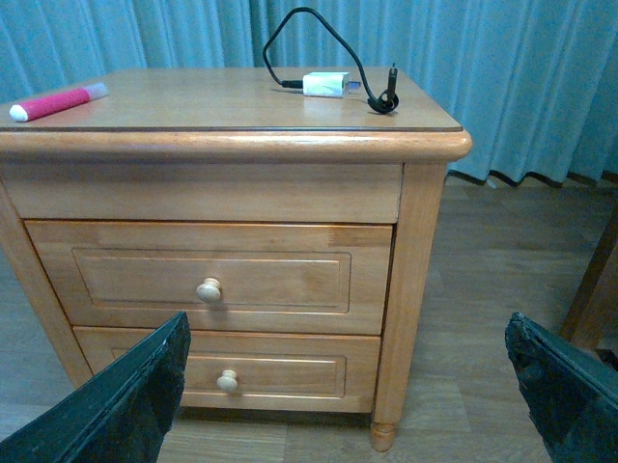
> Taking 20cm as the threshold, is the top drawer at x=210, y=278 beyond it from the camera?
Yep.
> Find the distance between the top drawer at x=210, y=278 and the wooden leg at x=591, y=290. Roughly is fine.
Around 59cm.
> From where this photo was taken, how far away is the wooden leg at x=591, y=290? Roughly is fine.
Around 61cm.
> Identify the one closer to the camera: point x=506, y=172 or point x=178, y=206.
Point x=178, y=206.
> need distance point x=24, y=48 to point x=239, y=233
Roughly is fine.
Around 128cm.
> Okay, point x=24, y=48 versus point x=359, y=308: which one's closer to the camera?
Point x=359, y=308.
